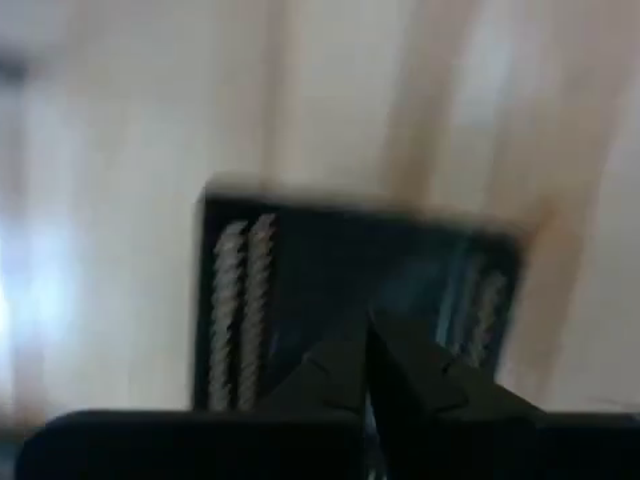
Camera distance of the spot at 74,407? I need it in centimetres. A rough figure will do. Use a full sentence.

In this image, the depth of the spot at 74,407 is roughly 28 cm.

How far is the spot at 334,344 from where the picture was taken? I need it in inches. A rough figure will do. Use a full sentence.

The spot at 334,344 has a depth from the camera of 3 in.

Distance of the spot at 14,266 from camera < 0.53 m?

yep

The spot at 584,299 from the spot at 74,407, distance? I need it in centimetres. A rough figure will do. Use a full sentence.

The spot at 584,299 and the spot at 74,407 are 30 cm apart.

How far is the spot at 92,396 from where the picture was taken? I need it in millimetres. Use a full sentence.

The spot at 92,396 lies at roughly 273 mm from the camera.

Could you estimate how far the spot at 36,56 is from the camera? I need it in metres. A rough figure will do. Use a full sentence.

The spot at 36,56 has a depth from the camera of 0.23 m.

